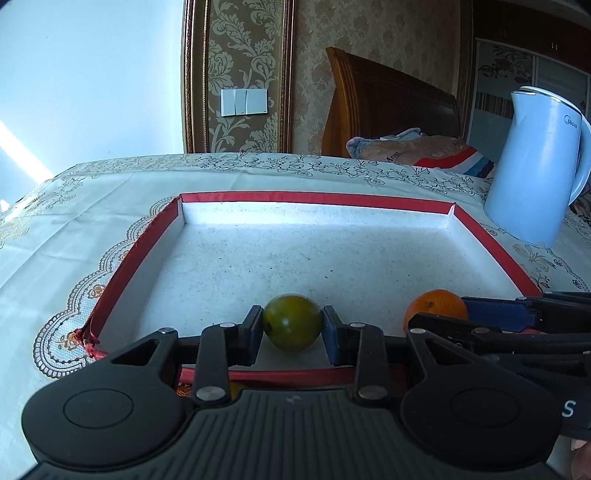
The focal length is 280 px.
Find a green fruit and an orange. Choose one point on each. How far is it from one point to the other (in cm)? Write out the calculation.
Green fruit: pixel (292, 319), depth: about 13.7 cm
Orange: pixel (438, 302), depth: about 15.4 cm
Offset across the image: about 9.2 cm
Depth offset = 15.4 - 13.7 = 1.7 cm
Total distance = sqrt(offset across the image^2 + depth offset^2) = sqrt(9.2^2 + 1.7^2) = 9.4 cm
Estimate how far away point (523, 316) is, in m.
0.114
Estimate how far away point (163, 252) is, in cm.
22.6
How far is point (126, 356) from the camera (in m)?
0.075
